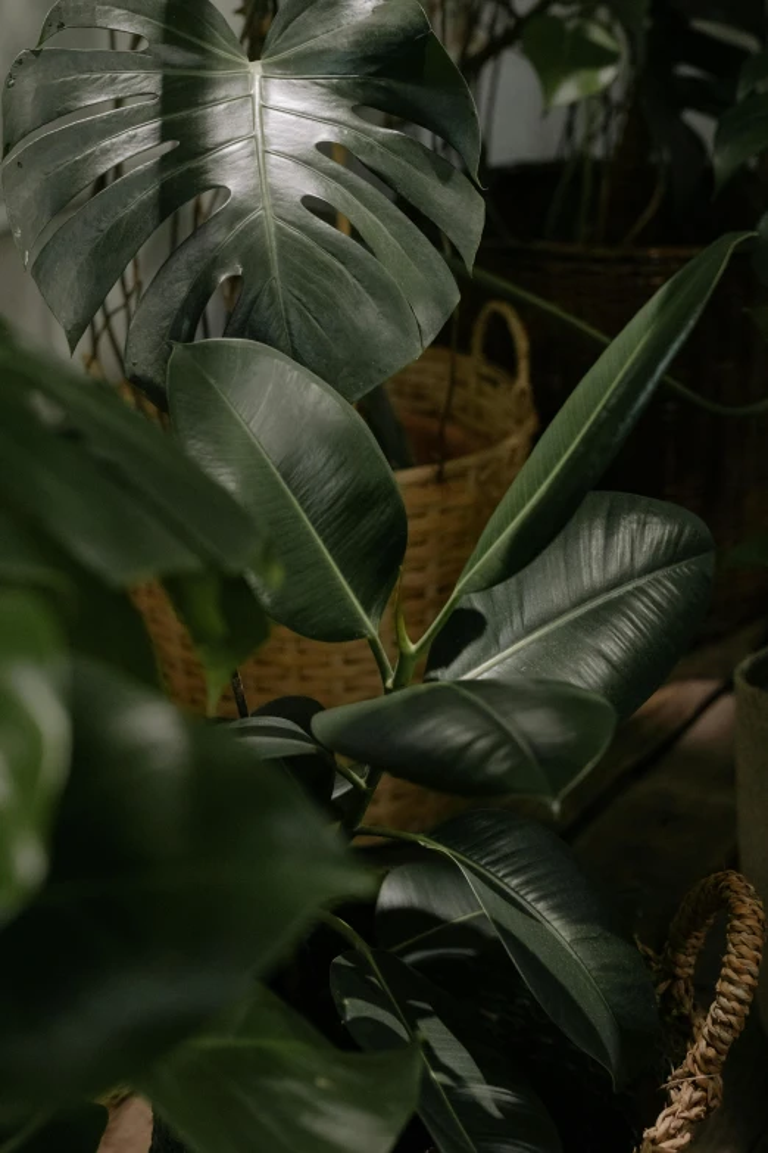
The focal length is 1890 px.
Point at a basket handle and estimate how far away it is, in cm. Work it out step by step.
Position in the image: (514, 333)
Edge pixels: (486, 302), (523, 386)
Span in the image = √((523 - 486)² + (386 - 302)²) = 92 px
Real span ≈ 8.3 cm
Distance = focal length × real span / span in the image = 1890 × 8.3 / 92 = 170.5 cm
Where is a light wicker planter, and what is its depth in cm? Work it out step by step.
Position in the image: (433, 532)
Edge pixels: (234, 713), (525, 333)
Span in the image = √((525 - 234)² + (713 - 333)²) = 479 px
Real span ≈ 39.0 cm
Distance = focal length × real span / span in the image = 1890 × 39.0 / 479 = 153.9 cm
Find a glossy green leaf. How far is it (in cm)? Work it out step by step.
Position in the image: (593, 424)
Edge pixels: (464, 592), (743, 233)
Span in the image = √((743 - 464)² + (592 - 233)²) = 455 px
Real span ≈ 22.0 cm
Distance = focal length × real span / span in the image = 1890 × 22.0 / 455 = 91.4 cm
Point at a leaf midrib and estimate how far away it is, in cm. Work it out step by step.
Position in the image: (583, 435)
Edge pixels: (459, 591), (739, 237)
Span in the image = √((739 - 459)² + (591 - 237)²) = 451 px
Real span ≈ 21.9 cm
Distance = focal length × real span / span in the image = 1890 × 21.9 / 451 = 91.8 cm
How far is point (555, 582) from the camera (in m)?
1.018
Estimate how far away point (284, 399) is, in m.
0.959
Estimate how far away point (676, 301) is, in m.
0.910
